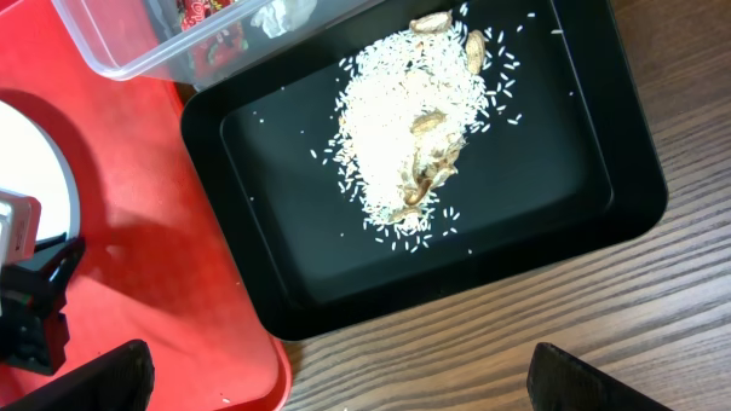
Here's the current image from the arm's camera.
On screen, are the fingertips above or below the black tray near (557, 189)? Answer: In the picture, the fingertips are below the black tray near (557, 189).
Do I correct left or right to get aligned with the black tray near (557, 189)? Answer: The side of the gripper that the black tray near (557, 189) is on is the right.
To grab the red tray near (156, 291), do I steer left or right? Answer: Relative to the gripper, the red tray near (156, 291) is on the left.
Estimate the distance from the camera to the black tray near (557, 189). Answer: The photo places the black tray near (557, 189) at a depth of 26.8 centimeters.
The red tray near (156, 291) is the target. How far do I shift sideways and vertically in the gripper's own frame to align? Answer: To center the red tray near (156, 291) on the tool axis, the gripper moves 15.9 centimeters to the left and 12.8 centimeters down.
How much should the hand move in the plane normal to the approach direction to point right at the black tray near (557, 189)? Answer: The in-plane displacement from the gripper axis to the black tray near (557, 189) amounts to 14.8 centimeters to the right and 2.3 centimeters down.
